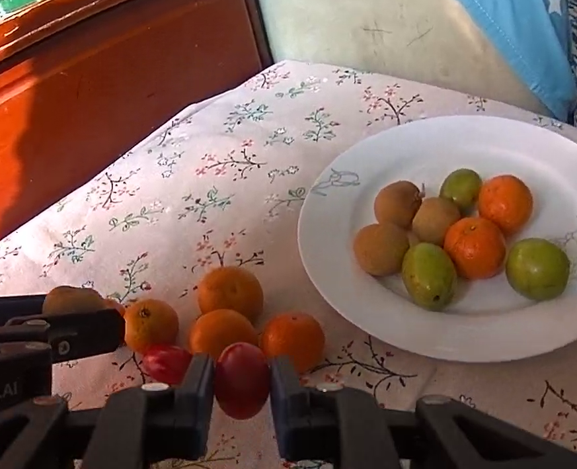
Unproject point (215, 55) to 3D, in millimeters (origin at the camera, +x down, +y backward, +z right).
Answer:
(-186, -484, -73)

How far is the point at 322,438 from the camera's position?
92 mm

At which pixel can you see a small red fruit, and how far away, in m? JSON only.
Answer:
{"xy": [242, 378], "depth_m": 0.130}

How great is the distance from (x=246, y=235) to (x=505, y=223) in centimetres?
16.1

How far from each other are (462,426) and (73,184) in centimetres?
42.3

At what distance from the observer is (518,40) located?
320 millimetres

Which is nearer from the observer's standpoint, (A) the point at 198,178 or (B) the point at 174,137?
(A) the point at 198,178

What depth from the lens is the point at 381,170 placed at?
32.3cm

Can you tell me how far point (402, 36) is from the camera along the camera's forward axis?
40.2cm

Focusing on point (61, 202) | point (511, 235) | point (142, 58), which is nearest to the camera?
point (511, 235)

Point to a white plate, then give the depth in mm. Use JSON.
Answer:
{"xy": [333, 242], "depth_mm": 278}

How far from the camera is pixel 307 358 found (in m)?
0.22

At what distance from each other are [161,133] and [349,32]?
0.21 metres

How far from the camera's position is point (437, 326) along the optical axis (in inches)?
8.71

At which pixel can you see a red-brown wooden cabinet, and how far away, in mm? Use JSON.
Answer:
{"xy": [36, 116], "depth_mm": 378}

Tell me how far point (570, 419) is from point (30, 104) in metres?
0.44

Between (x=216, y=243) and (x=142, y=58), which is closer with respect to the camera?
(x=216, y=243)

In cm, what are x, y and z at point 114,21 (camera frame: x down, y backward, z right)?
(-19.3, -39.3, -15.2)

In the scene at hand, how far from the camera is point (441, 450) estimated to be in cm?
7.3

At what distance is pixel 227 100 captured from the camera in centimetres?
47.9
